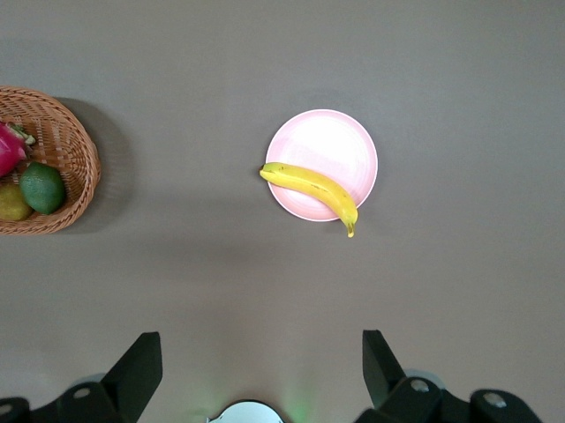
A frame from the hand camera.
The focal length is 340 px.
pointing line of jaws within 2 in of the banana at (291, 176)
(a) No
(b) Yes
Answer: a
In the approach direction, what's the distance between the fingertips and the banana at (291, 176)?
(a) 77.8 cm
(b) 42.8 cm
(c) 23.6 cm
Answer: b
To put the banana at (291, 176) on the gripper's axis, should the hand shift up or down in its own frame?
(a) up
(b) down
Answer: a
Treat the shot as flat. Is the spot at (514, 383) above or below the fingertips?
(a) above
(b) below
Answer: b
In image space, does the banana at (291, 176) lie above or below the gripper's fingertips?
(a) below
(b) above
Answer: b
